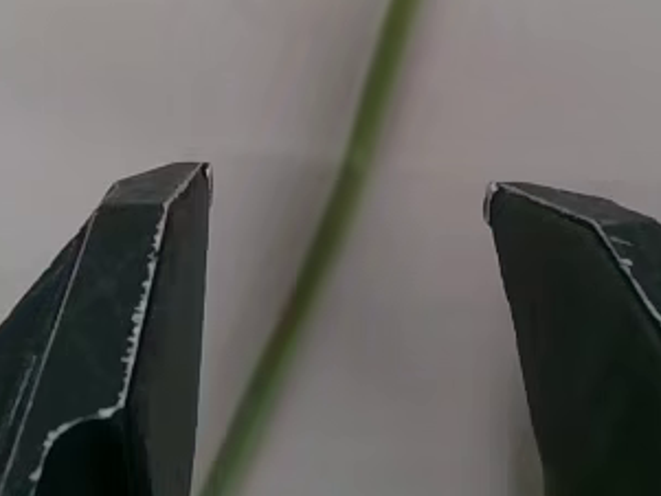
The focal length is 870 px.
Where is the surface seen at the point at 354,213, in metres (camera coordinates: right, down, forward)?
(0.003, -0.005, 0.123)

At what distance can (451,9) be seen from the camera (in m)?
0.13

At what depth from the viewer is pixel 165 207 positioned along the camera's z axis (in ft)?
0.25

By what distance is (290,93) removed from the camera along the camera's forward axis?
0.414 feet

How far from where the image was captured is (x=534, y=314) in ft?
0.30

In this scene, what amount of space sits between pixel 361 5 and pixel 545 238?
5.7 cm

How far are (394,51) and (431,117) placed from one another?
0.01 metres

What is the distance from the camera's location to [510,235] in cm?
9.6

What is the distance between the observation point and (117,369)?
63mm

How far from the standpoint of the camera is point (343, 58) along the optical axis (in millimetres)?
127

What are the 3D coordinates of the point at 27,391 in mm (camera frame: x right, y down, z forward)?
(-22, 10, 63)

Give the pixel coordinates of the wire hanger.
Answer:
[407,14]

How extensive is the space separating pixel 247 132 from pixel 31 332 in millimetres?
64

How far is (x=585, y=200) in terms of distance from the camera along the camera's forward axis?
0.292ft
